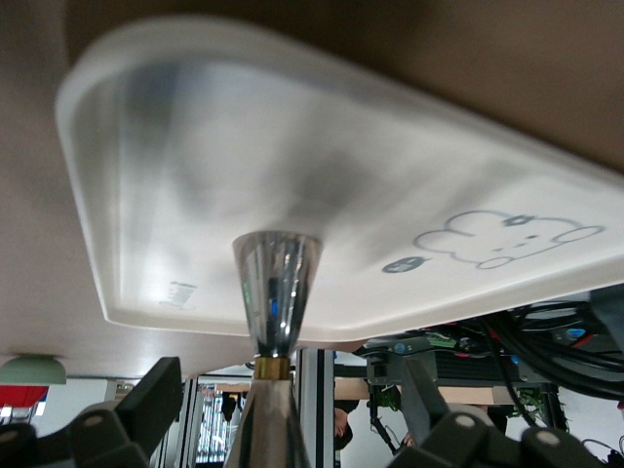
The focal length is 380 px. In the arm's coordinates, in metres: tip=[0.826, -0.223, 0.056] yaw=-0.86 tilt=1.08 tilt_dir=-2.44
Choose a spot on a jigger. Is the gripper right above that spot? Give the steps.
Jigger: pixel (276, 292)
Where the gripper would land: (293, 258)
Gap right in the picture ≈ -0.005 m
Gap up in the picture ≈ 0.023 m (measured parallel to the ground, though from here the point appears below the landing spot)
Picture right, in the arm's axes = (cos(yaw), sin(yaw)) = (cos(-0.86), sin(-0.86)) = (0.652, -0.758)
Picture up, in the arm's axes = (-sin(yaw), cos(yaw)) = (0.758, 0.652)
Move = gap right × picture right + gap up × picture up = -0.005 × (0.652, -0.758) + 0.023 × (0.758, 0.652) = (0.014, 0.019) m
Goal = tip + move = (0.826, -0.223) + (0.014, 0.019) = (0.840, -0.204) m
Length of the move = √(0.014² + 0.019²) = 0.024 m
Lined up (within 0.02 m)? 0.024 ≥ 0.02, so no
